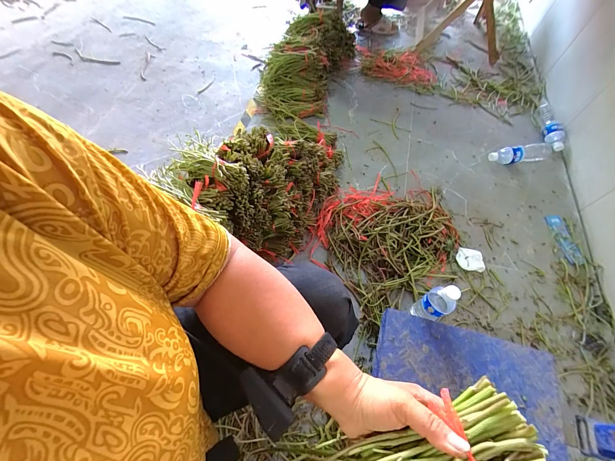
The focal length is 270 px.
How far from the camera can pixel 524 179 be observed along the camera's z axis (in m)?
1.090

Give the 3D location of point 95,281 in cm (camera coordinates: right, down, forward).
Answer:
(-13.0, 3.1, 16.9)

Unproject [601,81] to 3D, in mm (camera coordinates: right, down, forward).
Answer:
(1160, -589, 1082)

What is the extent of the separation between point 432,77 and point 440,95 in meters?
0.151

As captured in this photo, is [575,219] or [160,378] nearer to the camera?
[160,378]

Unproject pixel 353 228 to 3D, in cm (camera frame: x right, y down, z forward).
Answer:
(15.2, -0.7, 90.8)

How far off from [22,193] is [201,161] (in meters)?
0.558

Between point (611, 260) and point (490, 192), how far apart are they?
40.3 cm

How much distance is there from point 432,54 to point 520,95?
21.32 inches

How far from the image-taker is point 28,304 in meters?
0.139

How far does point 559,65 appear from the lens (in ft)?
4.558

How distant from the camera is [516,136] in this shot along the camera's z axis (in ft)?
4.039

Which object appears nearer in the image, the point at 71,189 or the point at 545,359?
the point at 71,189

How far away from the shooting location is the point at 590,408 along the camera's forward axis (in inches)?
27.52

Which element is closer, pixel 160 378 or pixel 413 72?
pixel 160 378

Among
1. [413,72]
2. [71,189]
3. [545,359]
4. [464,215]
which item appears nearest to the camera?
[71,189]

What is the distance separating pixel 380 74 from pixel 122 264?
156.2cm

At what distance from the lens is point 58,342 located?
5.73 inches

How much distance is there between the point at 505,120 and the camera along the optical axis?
4.271ft

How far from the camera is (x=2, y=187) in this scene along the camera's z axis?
0.140m

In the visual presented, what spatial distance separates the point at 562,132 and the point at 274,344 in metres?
1.541

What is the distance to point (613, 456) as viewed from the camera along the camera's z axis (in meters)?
0.542

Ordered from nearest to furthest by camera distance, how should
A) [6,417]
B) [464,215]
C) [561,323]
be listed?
[6,417], [561,323], [464,215]
